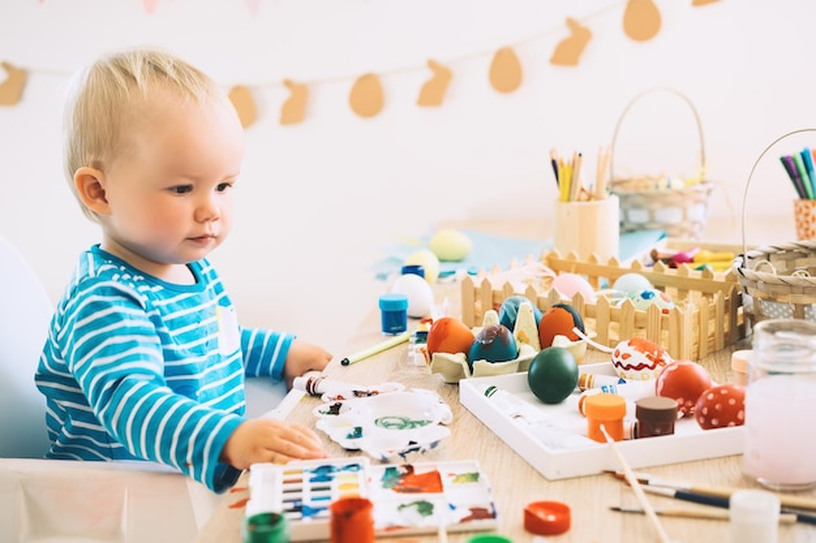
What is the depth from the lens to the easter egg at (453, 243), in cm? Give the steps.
Edge pixels: (428, 245), (472, 245)
Actual size across the view ≈ 8.5 cm
Size in pixels = 472 − 428 = 44 px
Focal length ≈ 880 px
Depth = focal length × actual size / size in pixels = 880 × 8.5 / 44 = 170.0 cm
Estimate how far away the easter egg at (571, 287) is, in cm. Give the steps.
Edge pixels: (552, 286), (595, 291)
Actual size across the view ≈ 5.9 cm
Size in pixels = √((595 − 552)² + (291 − 286)²) = 43 px
Depth = focal length × actual size / size in pixels = 880 × 5.9 / 43 = 120.7 cm
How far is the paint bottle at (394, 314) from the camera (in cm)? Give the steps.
Edge pixels: (393, 293), (393, 335)
Actual size across the view ≈ 5.6 cm
Size in pixels = 335 − 293 = 42 px
Depth = focal length × actual size / size in pixels = 880 × 5.6 / 42 = 117.3 cm
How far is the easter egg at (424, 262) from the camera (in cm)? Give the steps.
Edge pixels: (408, 255), (438, 278)
Actual size across the view ≈ 6.4 cm
Size in pixels = √((438 − 408)² + (278 − 255)²) = 38 px
Depth = focal length × actual size / size in pixels = 880 × 6.4 / 38 = 148.2 cm
